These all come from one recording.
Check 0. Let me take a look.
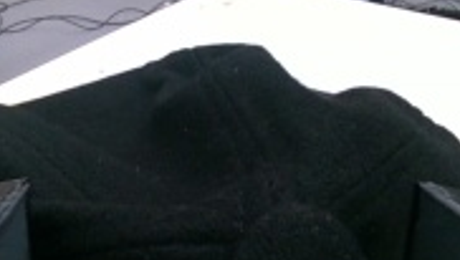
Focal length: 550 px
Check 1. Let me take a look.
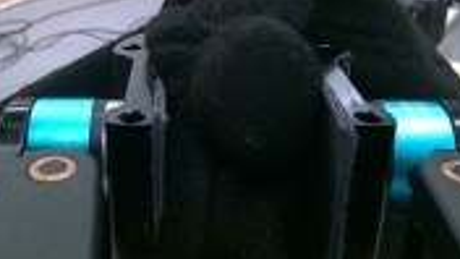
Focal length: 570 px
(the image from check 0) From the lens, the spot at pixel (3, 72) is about 1.803 m away.
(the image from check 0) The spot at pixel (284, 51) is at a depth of 0.429 m.
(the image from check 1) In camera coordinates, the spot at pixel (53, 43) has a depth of 2.230 m.
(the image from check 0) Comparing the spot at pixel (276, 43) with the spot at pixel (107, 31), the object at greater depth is the spot at pixel (107, 31).
